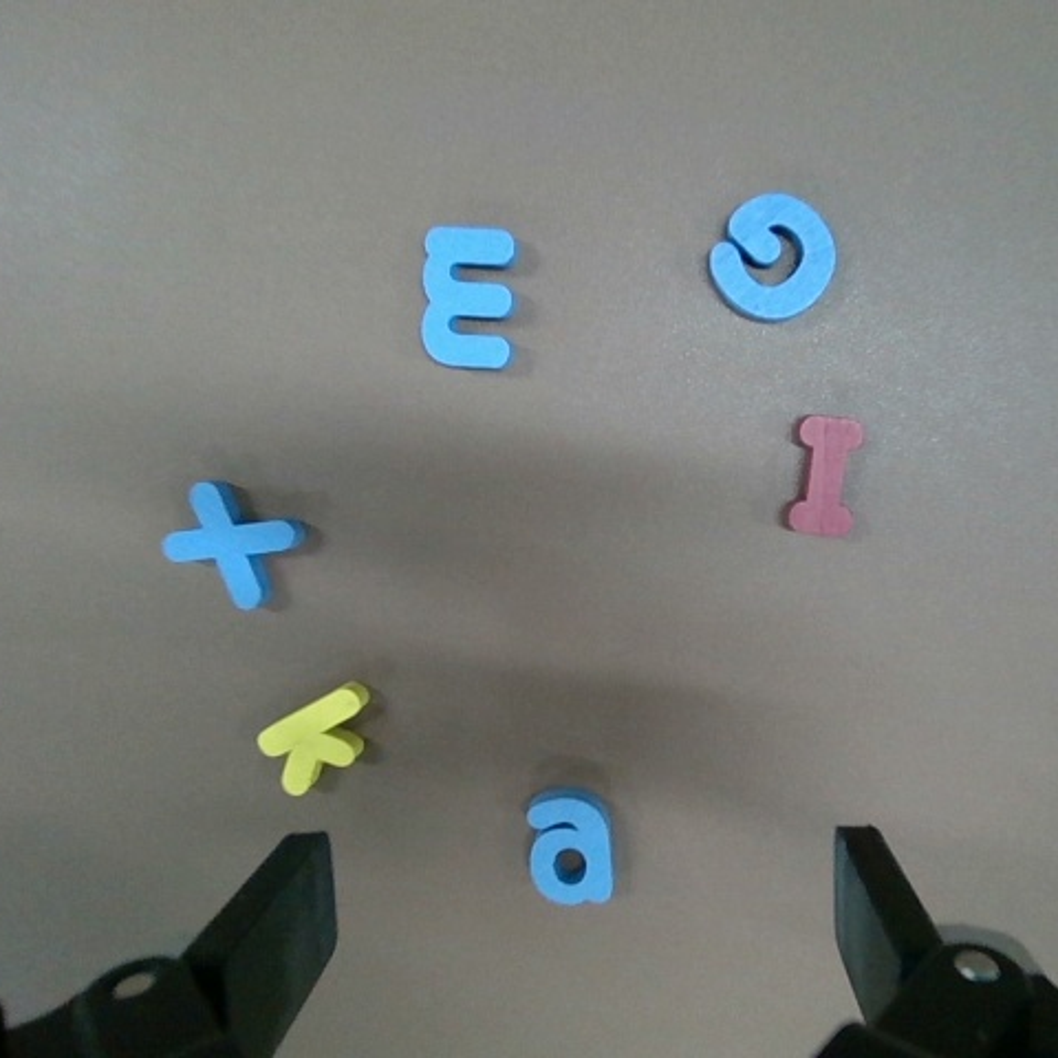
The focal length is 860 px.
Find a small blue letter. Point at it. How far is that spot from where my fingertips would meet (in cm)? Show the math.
Where the fingertips would meet: at (585, 842), depth ≈ 16.4 cm
Small blue letter: at (571, 816), depth ≈ 24.5 cm
Forward = object depth - fingertip depth = 24.5 - 16.4 = 8.1 cm
Right of the fingertips ≈ -0.9 cm
Down from the fingertips ≈ 2.2 cm
Straight-line distance = sqrt(forward^2 + right^2 + down^2) = sqrt(8.1^2 + (-0.9)^2 + 2.2^2) = 8.4 cm
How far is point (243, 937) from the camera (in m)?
0.12
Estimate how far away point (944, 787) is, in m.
0.25
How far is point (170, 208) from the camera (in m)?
0.23
